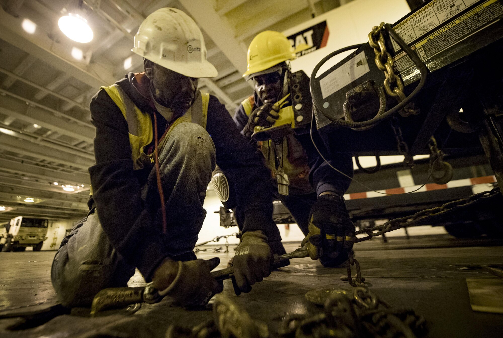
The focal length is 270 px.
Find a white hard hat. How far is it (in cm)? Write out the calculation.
Position in the image: (173, 43)
Opposite edges: (143, 21), (216, 74)
Size in pixels = sqrt((216 - 143)^2 + (74 - 21)^2) = 90 px
True size: about 28.8 cm
Distance = focal length * true size / size in pixels = 270 * 28.8 / 90 = 86.4 cm
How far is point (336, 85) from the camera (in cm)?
70.7
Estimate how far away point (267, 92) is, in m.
1.20
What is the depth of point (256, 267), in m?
0.60
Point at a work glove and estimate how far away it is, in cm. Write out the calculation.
Position in the image: (329, 231)
Opposite edges: (329, 194), (330, 266)
Size in pixels = sqrt((330 - 329)^2 + (266 - 194)^2) = 72 px
True size: about 19.1 cm
Distance = focal length * true size / size in pixels = 270 * 19.1 / 72 = 71.6 cm
